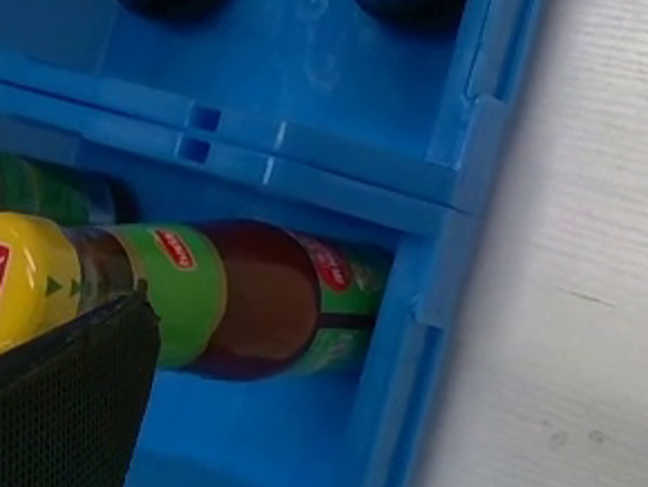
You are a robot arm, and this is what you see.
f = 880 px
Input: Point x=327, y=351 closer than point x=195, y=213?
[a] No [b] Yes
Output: [b]
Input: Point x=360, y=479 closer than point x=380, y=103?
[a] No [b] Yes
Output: [b]
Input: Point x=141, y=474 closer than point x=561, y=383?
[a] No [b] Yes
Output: [a]
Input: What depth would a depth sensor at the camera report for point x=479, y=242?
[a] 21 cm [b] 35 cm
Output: [b]
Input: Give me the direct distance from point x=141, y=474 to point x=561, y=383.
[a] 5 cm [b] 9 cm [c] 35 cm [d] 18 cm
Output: [d]
